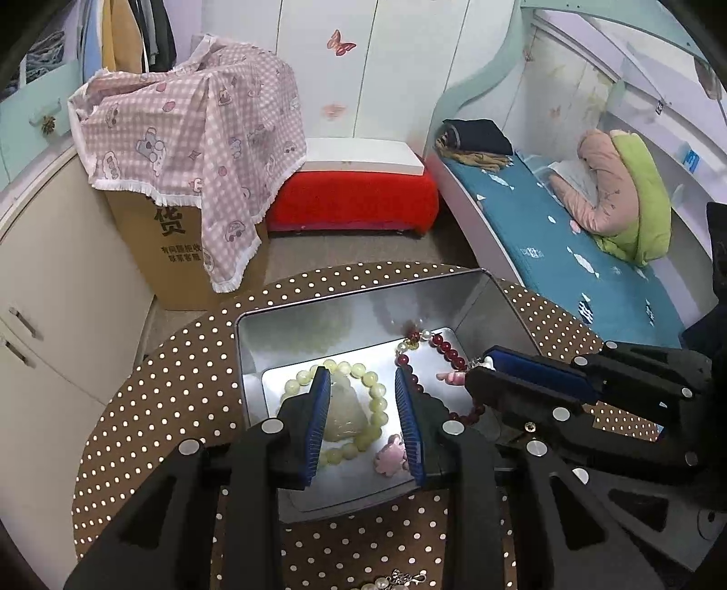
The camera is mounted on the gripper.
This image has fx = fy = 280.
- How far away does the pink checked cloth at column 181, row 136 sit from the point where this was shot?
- Its depth is about 0.432 metres.
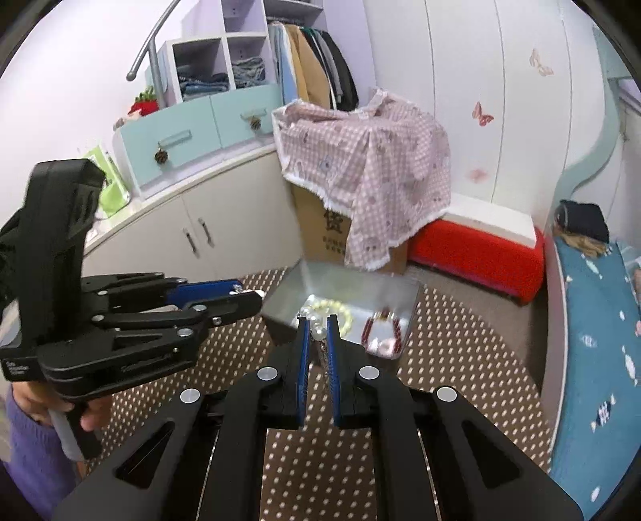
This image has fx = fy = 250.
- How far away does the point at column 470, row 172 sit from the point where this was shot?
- Its depth is about 1.142 metres.
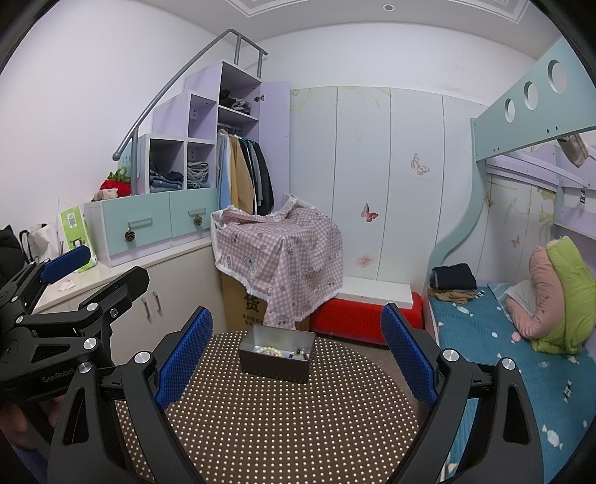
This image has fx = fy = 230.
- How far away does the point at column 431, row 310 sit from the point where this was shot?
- Its depth is about 1.185 metres.
